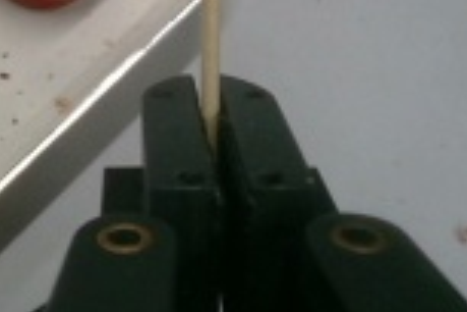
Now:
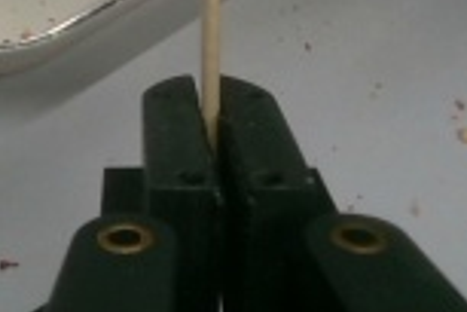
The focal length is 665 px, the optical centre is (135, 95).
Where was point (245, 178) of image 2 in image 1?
on the gripper
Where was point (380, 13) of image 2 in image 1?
hidden
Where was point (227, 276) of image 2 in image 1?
on the gripper
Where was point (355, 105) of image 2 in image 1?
hidden
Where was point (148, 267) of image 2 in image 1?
on the gripper
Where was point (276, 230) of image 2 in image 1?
on the gripper
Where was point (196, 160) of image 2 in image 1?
on the gripper
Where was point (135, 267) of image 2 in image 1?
on the gripper
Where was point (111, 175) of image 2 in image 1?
on the gripper
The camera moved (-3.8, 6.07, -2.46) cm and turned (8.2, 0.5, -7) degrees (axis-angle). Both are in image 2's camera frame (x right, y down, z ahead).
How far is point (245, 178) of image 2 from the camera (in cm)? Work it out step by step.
In image 1: it moves with the camera, so can't triangulate
Depth by eye ≈ 7.6 cm
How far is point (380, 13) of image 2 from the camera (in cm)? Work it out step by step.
In image 1: hidden, so can't triangulate
Depth by eye ≈ 18.4 cm
